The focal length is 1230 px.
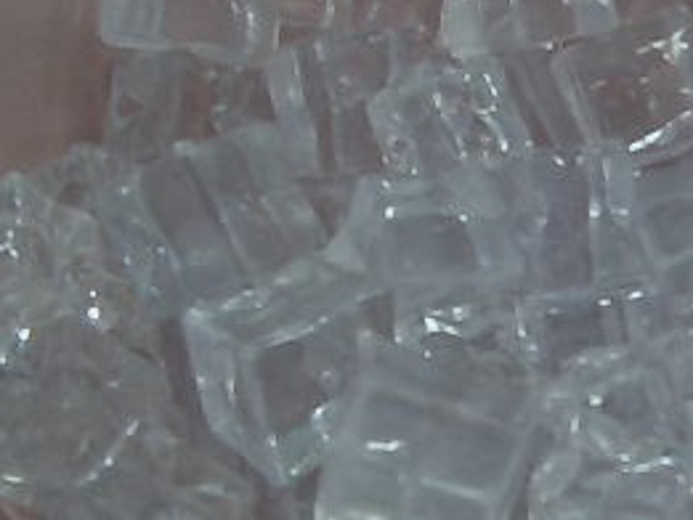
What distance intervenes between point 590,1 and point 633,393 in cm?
8.3

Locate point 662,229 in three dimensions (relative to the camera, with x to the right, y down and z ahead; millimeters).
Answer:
(51, -5, 194)

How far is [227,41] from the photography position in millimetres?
215

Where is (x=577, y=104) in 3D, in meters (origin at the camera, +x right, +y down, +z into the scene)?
(0.041, -0.028, 0.216)

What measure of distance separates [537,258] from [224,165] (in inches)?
1.98

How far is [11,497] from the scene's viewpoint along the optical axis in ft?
0.498

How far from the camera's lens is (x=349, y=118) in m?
0.213

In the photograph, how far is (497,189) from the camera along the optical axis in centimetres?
19.8

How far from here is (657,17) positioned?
221mm

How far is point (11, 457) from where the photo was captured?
15.6 cm

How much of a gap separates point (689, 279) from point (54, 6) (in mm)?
110

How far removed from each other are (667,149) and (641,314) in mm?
32

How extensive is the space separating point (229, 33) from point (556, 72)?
5.7 centimetres

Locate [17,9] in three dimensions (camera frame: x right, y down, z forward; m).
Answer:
(-0.050, -0.038, 0.199)

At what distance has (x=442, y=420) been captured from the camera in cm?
17.0

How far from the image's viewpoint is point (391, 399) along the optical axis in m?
0.172

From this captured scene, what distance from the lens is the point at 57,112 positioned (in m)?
0.207
